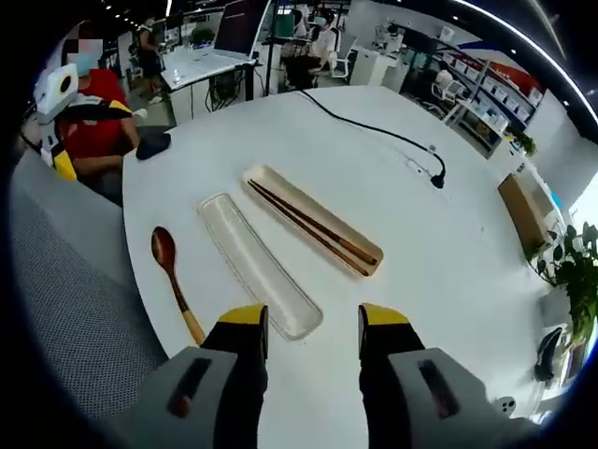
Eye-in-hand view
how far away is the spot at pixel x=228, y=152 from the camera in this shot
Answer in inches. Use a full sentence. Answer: The distance from the camera to the spot at pixel x=228, y=152 comes out to 14.3 in.
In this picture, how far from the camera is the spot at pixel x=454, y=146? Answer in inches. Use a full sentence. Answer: In this image, the depth of the spot at pixel x=454, y=146 is roughly 23.3 in.
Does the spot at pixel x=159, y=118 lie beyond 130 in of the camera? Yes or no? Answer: No.
